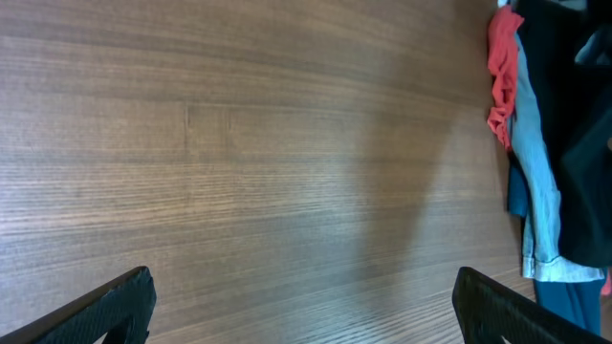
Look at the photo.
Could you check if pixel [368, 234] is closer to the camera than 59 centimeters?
yes
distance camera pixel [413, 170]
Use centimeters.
40.5 centimeters
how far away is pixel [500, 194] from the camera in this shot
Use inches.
19.9 inches
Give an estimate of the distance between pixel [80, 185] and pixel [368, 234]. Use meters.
0.275 meters
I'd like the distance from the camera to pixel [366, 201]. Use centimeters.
35.9 centimeters
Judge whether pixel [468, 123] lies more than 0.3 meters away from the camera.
yes
